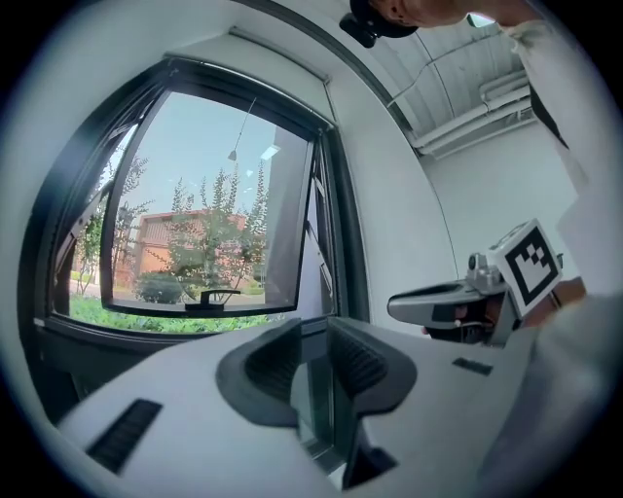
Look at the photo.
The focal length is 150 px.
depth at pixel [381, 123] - 0.40 metres
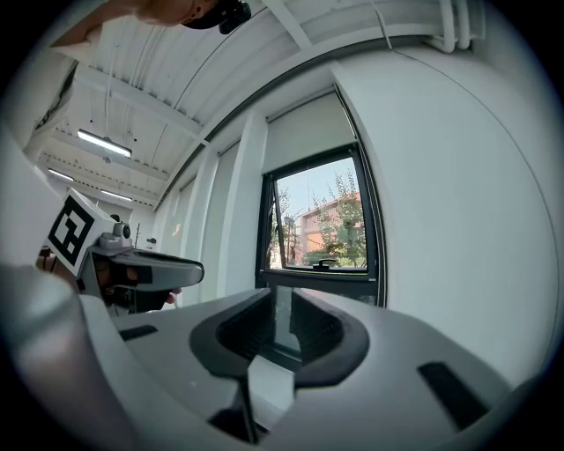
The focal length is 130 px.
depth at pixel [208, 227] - 1.37 metres
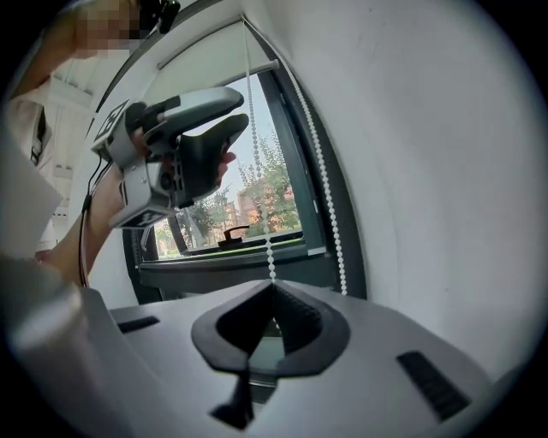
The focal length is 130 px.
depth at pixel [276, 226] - 0.49 metres
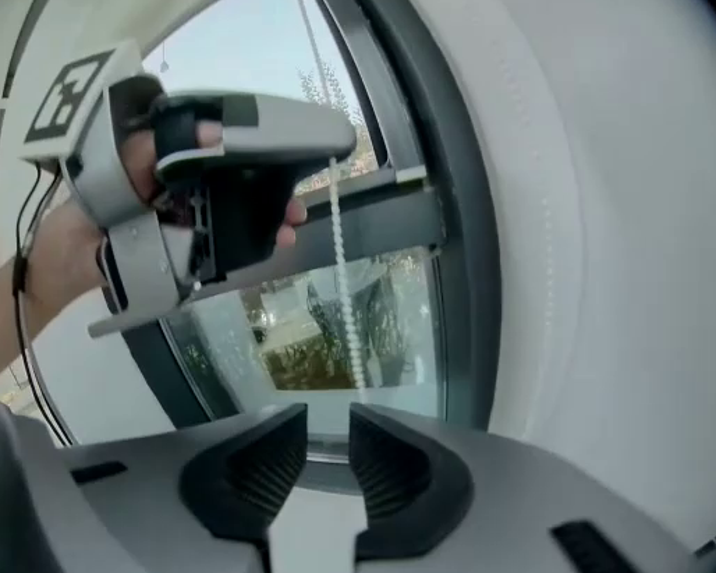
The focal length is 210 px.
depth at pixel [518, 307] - 0.17 metres
